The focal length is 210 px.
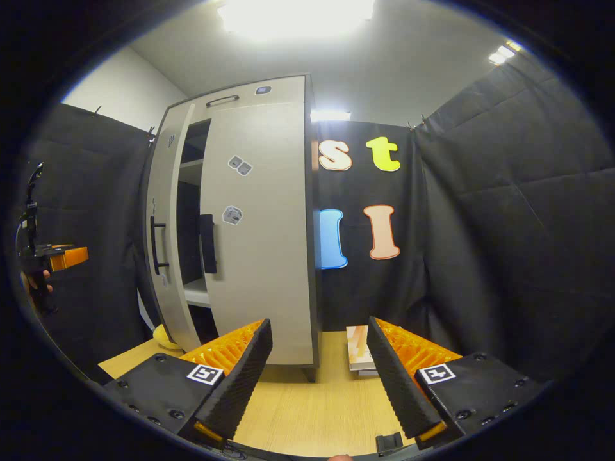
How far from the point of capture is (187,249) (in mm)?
698

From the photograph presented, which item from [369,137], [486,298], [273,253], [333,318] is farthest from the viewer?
[369,137]

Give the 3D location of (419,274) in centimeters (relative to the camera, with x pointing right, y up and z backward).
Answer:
(59.5, -26.9, -94.2)

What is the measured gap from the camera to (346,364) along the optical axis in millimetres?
600

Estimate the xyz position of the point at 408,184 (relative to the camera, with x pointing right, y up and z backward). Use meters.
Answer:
(0.570, 0.300, -1.026)

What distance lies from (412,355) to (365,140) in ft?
3.990

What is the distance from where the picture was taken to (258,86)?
46.5 centimetres

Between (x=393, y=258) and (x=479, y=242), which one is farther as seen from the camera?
(x=393, y=258)

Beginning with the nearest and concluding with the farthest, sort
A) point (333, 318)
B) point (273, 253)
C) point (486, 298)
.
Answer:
point (273, 253)
point (486, 298)
point (333, 318)

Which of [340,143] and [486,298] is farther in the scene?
[340,143]

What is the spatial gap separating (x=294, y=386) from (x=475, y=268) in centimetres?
85.4

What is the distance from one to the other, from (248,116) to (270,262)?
15.93 inches

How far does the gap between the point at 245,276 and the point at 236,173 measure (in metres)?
0.257

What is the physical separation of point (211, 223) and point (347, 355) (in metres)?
0.741

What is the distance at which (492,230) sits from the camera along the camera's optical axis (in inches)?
20.58

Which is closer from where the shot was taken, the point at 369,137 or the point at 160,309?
the point at 160,309

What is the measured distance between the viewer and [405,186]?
1022 mm

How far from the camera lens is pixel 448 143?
73.8 cm

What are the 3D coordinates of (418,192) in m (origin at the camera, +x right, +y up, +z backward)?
(0.622, 0.249, -1.009)

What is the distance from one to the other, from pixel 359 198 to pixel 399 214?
240 millimetres

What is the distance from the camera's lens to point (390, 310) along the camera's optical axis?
94.4cm

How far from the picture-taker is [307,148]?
43.5 cm

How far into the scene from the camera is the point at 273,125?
422 mm
